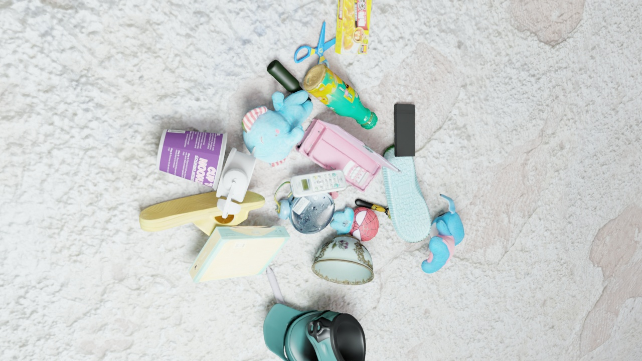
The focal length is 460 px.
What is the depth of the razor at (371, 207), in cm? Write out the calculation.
Edges: (355, 200), (390, 213)
True size across the view ≈ 10.1 cm
Size in the image = √((390 − 355)² + (213 − 200)²) = 37 px
Distance from the camera = focal length × true size / size in the image = 460 × 10.1 / 37 = 125.6 cm
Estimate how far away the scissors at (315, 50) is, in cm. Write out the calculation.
Edges: (324, 21), (324, 64)
True size across the view ≈ 9.5 cm
Size in the image = 64 − 21 = 43 px
Distance from the camera = focal length × true size / size in the image = 460 × 9.5 / 43 = 101.6 cm
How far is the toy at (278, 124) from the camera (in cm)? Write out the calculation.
Edges: (276, 91), (276, 165)
True size across the view ≈ 16.1 cm
Size in the image = 165 − 91 = 74 px
Distance from the camera = focal length × true size / size in the image = 460 × 16.1 / 74 = 100.1 cm
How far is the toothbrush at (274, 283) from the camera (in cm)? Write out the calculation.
Edges: (267, 267), (281, 304)
True size across the view ≈ 10.0 cm
Size in the image = √((281 − 267)² + (304 − 267)²) = 40 px
Distance from the camera = focal length × true size / size in the image = 460 × 10.0 / 40 = 115.0 cm
